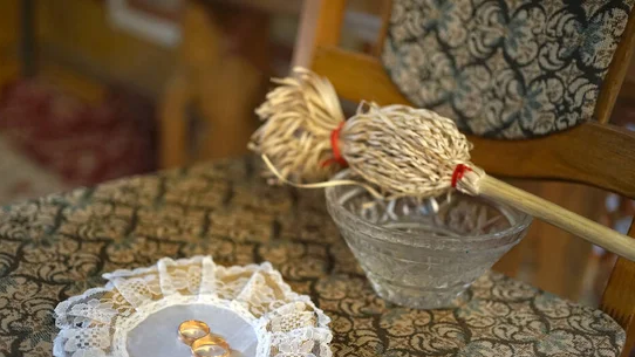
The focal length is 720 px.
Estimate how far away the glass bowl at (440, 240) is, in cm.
71.0
